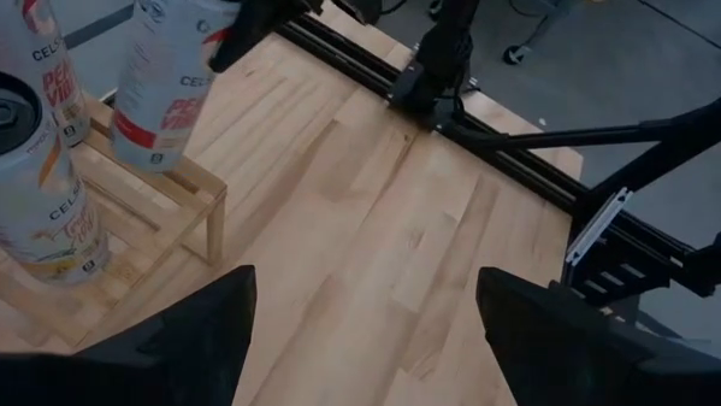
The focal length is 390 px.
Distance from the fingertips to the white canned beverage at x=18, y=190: 18.5 cm.
